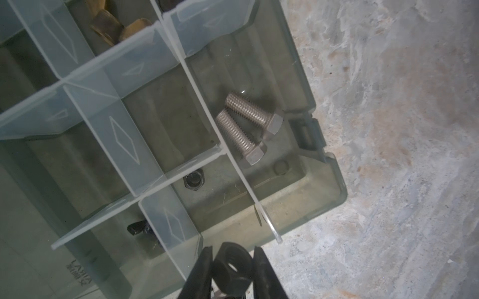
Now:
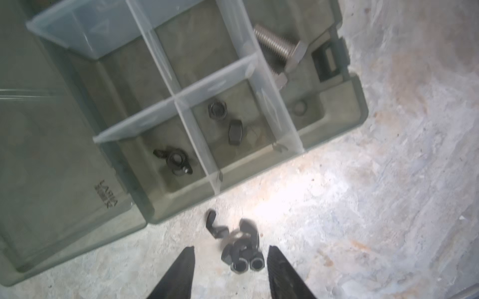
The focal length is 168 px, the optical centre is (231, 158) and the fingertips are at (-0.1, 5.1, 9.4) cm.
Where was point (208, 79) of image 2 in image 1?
[173, 178]
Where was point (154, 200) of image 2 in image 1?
[129, 272]
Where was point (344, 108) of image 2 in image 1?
[323, 182]
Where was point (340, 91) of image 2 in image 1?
[319, 166]
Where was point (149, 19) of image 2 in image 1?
[116, 91]
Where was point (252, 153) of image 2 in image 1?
[235, 214]
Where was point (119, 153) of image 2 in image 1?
[87, 241]
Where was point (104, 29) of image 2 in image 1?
[63, 114]
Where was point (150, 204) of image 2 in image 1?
[125, 279]
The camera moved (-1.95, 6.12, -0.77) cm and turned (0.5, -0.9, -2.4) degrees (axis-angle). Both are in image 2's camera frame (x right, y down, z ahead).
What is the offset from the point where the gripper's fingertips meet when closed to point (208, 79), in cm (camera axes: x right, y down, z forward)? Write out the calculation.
Same point in image 1: (173, 178)
Lens distortion: small
With the camera's turn undone = (173, 178) rotated by (-0.5, 0.9, 2.4) degrees = (175, 177)
Disparity in y = 177 - 79 = 98 px
Pixels from centre = 177 - 158 = 19 px
Depth = (focal length · move down - pixels from centre · move ahead) / disparity = (168 · 6.12 - 19 · (-0.77)) / 98 = (1028.16 - (-14.63)) / 98 = 1042.79 / 98 = 10.6 cm
Right of the camera ≈ -1.5 cm
Down from the camera ≈ -4.7 cm
Offset = (right, down, depth) - fingertips = (-1.5, -4.7, 10.6) - (-0.1, 5.1, 9.4) = (-1.4, -9.8, 1.2) cm
Is that point where the fingertips would close? no
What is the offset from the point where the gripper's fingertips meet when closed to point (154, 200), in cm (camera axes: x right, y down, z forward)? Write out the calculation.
Same point in image 1: (129, 272)
Lens distortion: small
With the camera's turn undone = (129, 272) rotated by (-0.5, 0.9, 2.4) degrees = (127, 269)
Disparity in y = 269 - 200 = 69 px
Pixels from centre = 269 - 158 = 111 px
Depth = (focal length · move down - pixels from centre · move ahead) / disparity = (168 · 6.12 - 111 · (-0.77)) / 69 = (1028.16 - (-85.47)) / 69 = 1113.63 / 69 = 16.1 cm
Right of the camera ≈ -7.5 cm
Down from the camera ≈ 3.8 cm
Offset = (right, down, depth) - fingertips = (-7.5, 3.8, 16.1) - (-0.1, 5.1, 9.4) = (-7.4, -1.3, 6.7) cm
Is that point where the fingertips would close? no
